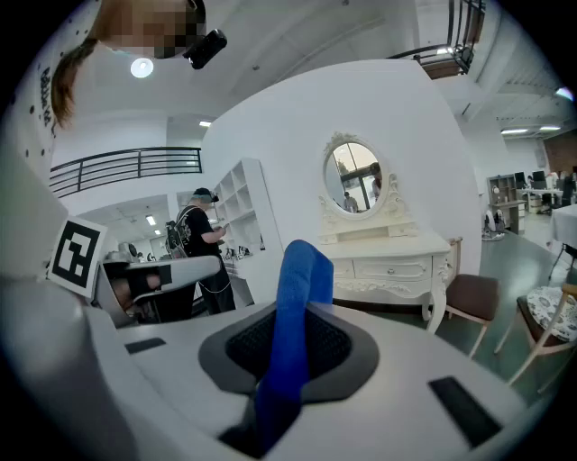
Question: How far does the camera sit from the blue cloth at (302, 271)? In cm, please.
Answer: 11.0 centimetres.

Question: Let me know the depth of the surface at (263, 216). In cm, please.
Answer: It's about 156.0 centimetres away.

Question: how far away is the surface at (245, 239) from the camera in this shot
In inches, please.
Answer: Looks like 79.5 inches.

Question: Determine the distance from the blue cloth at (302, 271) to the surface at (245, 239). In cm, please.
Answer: The distance is about 203.6 centimetres.

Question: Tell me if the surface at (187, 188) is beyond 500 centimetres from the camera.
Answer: No.

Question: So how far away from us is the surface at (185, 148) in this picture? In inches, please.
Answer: About 105.8 inches from the camera.

